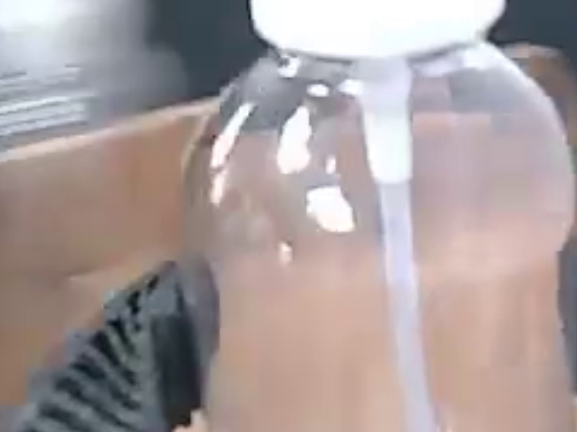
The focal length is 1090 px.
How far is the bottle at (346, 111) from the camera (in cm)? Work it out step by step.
Actual span ≈ 3.6 cm
Opposite edges: (218, 111), (556, 111)
Span in the image = 556 - 218 = 338 px
Distance = focal length × actual span / span in the image = 1090 × 3.6 / 338 = 11.6 cm
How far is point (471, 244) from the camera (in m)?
0.109
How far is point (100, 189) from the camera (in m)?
0.310
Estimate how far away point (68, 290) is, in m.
0.309
